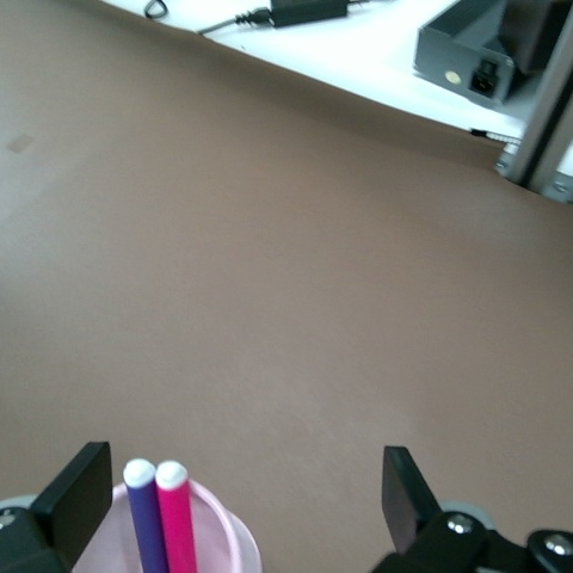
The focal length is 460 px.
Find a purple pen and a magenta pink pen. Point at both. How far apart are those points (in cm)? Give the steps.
Purple pen: at (140, 472), depth ≈ 22.0 cm
Magenta pink pen: at (172, 478), depth ≈ 21.6 cm
Difference across the image ≈ 1.6 cm
Depth difference = 22.0 - 21.6 = 0.4 cm
Distance = √(difference across the image² + depth difference²) = √(1.6² + 0.4²) = 1.6 cm
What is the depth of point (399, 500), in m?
0.127
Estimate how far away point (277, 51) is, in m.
0.621
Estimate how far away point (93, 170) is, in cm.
52.6
